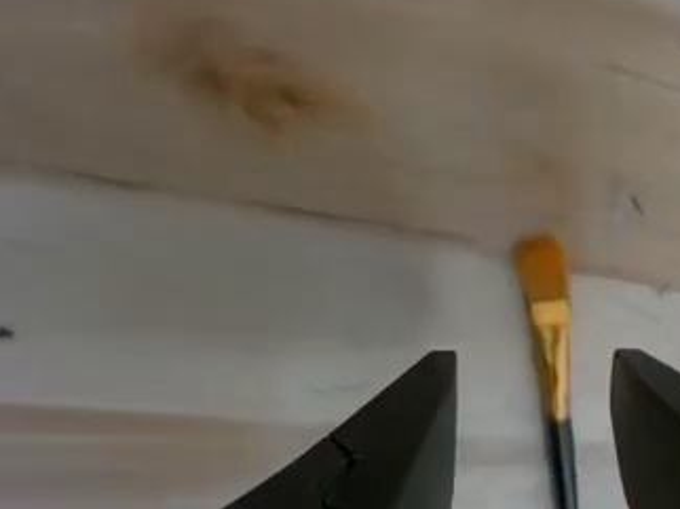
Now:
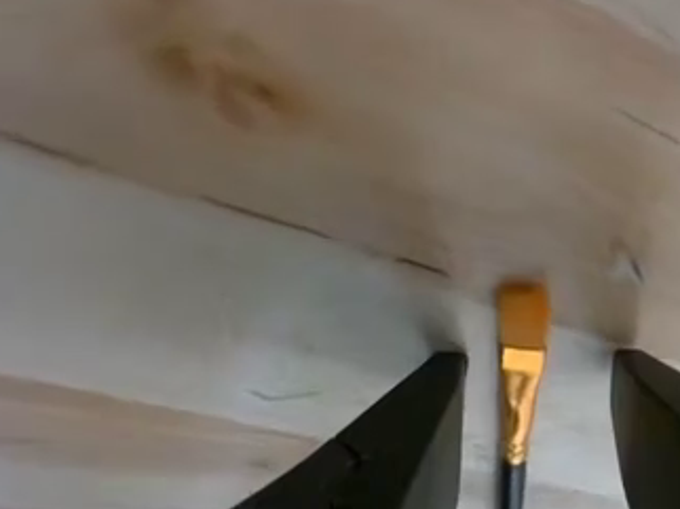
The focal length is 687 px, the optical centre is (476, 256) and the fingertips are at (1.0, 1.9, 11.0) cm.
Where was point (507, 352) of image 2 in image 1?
[534, 307]
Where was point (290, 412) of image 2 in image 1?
[345, 405]
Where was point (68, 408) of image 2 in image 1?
[145, 434]
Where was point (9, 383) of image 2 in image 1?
[90, 417]
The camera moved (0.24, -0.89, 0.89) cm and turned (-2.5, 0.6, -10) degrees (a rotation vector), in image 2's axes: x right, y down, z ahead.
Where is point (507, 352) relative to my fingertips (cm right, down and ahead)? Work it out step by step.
In image 1: (534, 307)
Lens distortion: small
Without the rotation = (534, 307) rotated by (2.5, -0.6, 10) degrees = (520, 286)
Disparity in y = 286 - 352 = -66 px
Pixels from centre = 286 - 256 = 30 px
Depth = (focal length * move down - pixels from centre * move ahead) / disparity = (687 * (-0.89) - 30 * 0.89) / (-66) = (-611.43 - 26.7) / (-66) = -638.13 / (-66) = 9.7 cm
Right of the camera = (x - centre x) * depth / focal length = (507 - 476) * 9.7 / 687 = 0.4 cm
Down from the camera = (y - centre y) * depth / focal length = (352 - 256) * 9.7 / 687 = 1.4 cm
Offset = (right, down, depth) - fingertips = (0.4, 1.4, 9.7) - (1.0, 1.9, 11.0) = (-0.6, -0.5, -1.3) cm
Would the fingertips close on that exact spot? yes
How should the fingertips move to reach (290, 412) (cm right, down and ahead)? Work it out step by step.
In image 1: (345, 405)
Lens distortion: small
Without the rotation = (345, 405) rotated by (2.5, -0.6, 10) degrees = (317, 349)
Disparity in y = 349 - 412 = -63 px
Pixels from centre = 349 - 256 = 93 px
Depth = (focal length * move down - pixels from centre * move ahead) / disparity = (687 * (-0.89) - 93 * 0.89) / (-63) = (-611.43 - 82.77) / (-63) = -694.2 / (-63) = 11.0 cm
Right of the camera = (x - centre x) * depth / focal length = (290 - 476) * 11.0 / 687 = -3.0 cm
Down from the camera = (y - centre y) * depth / focal length = (412 - 256) * 11.0 / 687 = 2.5 cm
Offset = (right, down, depth) - fingertips = (-3.0, 2.5, 11.0) - (1.0, 1.9, 11.0) = (-4.0, 0.6, 0.0) cm
Would the fingertips close on that exact spot? maybe
